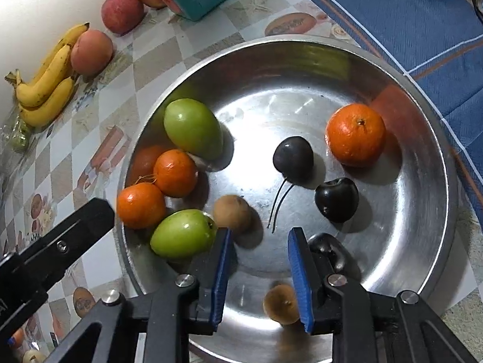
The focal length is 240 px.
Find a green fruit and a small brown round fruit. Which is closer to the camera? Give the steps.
Green fruit: at (191, 125), depth ≈ 16.7 cm
Small brown round fruit: at (279, 303), depth ≈ 12.9 cm
Comparison: 12.9 < 16.7
Answer: small brown round fruit
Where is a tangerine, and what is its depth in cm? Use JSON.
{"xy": [354, 131], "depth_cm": 13.3}
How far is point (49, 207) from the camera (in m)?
0.255
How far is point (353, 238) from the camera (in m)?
0.147
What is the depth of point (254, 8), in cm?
23.4
